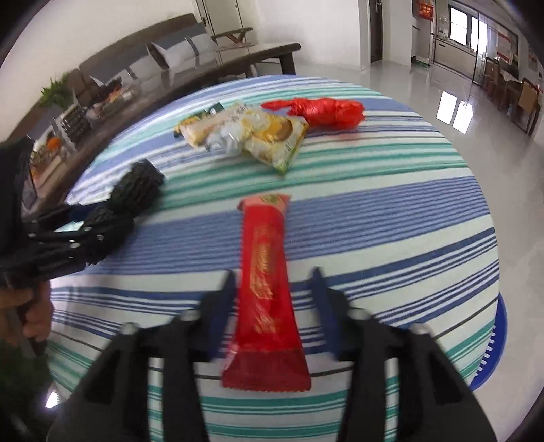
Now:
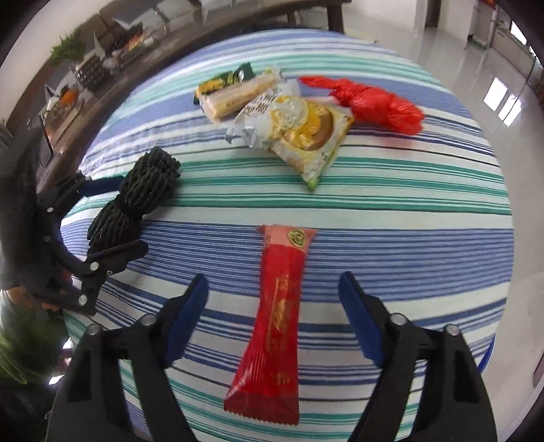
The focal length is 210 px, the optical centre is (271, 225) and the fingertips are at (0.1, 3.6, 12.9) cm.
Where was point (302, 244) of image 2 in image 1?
[277, 204]
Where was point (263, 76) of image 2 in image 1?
[231, 107]
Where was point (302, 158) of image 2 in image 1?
[270, 148]
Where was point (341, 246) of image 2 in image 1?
[316, 210]
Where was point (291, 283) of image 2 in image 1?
[273, 235]
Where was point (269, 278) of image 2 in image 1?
[249, 233]
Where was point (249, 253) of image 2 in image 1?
[233, 231]
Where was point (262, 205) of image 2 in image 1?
[242, 193]
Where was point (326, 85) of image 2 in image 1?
[283, 105]
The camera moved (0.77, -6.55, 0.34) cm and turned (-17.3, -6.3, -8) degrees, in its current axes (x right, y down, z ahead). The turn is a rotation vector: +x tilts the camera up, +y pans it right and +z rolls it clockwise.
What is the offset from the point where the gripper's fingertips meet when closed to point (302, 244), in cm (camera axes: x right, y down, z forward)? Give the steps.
Match in image 1: (277, 204)
Lens distortion: small
Corrected for the turn = (277, 204) rotated by (17.3, 6.3, 8) degrees = (310, 138)
Parallax in y = 138 - 244 = -106 px
Pixels from centre = 138 - 225 = -87 px
Depth = (focal length * move down - pixels from centre * move ahead) / parallax = (210 * (-6.55) - (-87) * 0.34) / (-106) = (-1375.5 - (-29.58)) / (-106) = -1345.92 / (-106) = 12.7 cm
Right of the camera = (x - centre x) * depth / focal length = (302 - 271) * 12.7 / 210 = 1.9 cm
Down from the camera = (y - centre y) * depth / focal length = (244 - 225) * 12.7 / 210 = 1.1 cm
Offset = (right, down, depth) - fingertips = (1.9, 1.1, 12.7) - (0.1, 3.6, 12.9) = (1.8, -2.5, -0.2) cm
If I closed now, would that point be between the fingertips? no
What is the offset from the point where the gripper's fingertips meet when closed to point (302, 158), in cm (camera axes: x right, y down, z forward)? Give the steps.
Match in image 1: (270, 148)
Lens distortion: small
Corrected for the turn = (270, 148) rotated by (17.3, 6.3, 8) degrees = (313, 66)
Parallax in y = 66 - 158 = -92 px
Pixels from centre = 66 - 225 = -159 px
Depth = (focal length * move down - pixels from centre * move ahead) / parallax = (210 * (-6.55) - (-159) * 0.34) / (-92) = (-1375.5 - (-54.06)) / (-92) = -1321.44 / (-92) = 14.4 cm
Right of the camera ≈ 2.2 cm
Down from the camera ≈ -4.9 cm
Offset = (right, down, depth) - fingertips = (2.2, -4.9, 14.4) - (0.1, 3.6, 12.9) = (2.1, -8.5, 1.5) cm
If I closed now, would that point be between the fingertips? no
